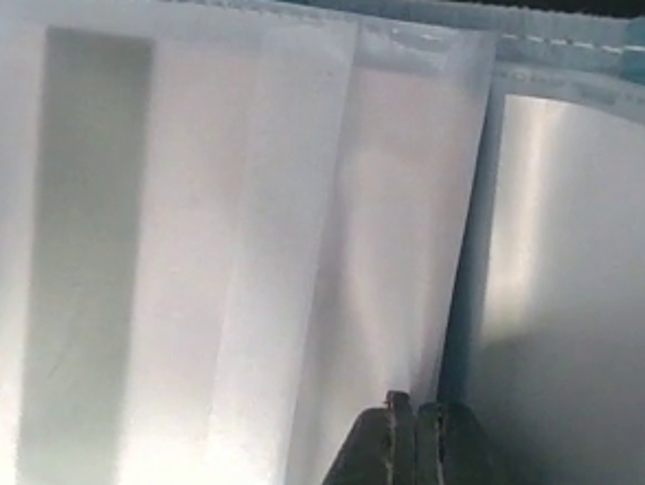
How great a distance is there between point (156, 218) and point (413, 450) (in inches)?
1.51

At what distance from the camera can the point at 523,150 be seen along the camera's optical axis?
3.22 inches

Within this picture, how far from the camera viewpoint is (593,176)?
78 mm

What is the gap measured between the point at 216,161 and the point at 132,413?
33 millimetres

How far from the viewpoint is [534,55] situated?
0.266 ft

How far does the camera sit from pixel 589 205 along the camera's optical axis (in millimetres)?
79

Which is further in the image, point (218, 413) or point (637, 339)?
point (218, 413)

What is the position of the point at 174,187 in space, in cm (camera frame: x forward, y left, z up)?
(9.7, 1.6, 0.6)

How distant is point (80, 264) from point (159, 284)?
11mm

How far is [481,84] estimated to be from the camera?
83 millimetres

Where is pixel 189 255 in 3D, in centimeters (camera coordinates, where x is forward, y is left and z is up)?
(9.8, 1.5, -0.1)

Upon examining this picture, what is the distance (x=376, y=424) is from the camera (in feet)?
0.290

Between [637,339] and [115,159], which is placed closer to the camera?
[637,339]

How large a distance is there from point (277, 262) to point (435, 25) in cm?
3.0

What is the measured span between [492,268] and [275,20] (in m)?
0.034

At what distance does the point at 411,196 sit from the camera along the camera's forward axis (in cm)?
8.7

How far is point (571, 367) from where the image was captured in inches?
3.22

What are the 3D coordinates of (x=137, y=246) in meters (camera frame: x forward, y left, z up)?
(0.101, 0.021, 0.000)

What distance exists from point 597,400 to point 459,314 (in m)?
0.016

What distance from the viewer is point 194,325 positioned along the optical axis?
0.326ft
